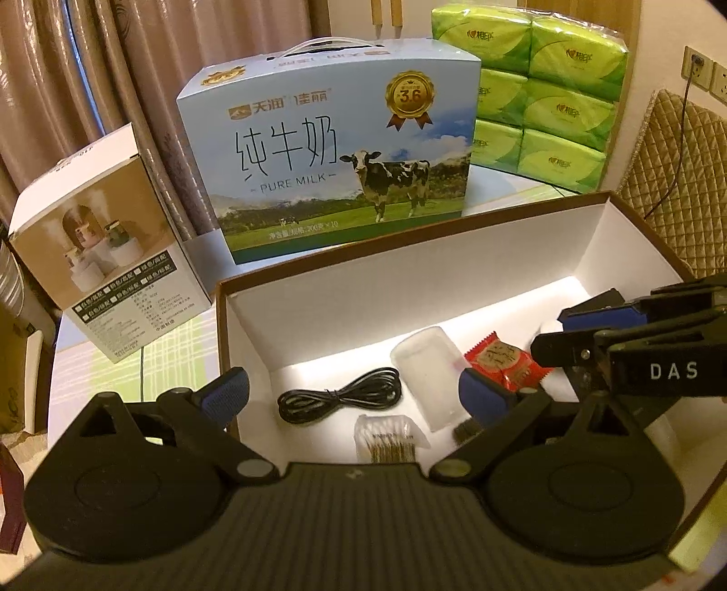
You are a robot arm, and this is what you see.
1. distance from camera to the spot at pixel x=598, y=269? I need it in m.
0.286 m.
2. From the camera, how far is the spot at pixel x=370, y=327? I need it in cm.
27.0 cm.
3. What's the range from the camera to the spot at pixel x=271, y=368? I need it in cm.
27.4 cm.
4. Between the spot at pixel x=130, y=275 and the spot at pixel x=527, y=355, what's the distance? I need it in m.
0.337 m.
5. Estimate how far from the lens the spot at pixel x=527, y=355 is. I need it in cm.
24.1 cm.
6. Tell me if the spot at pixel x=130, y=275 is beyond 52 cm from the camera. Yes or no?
No.
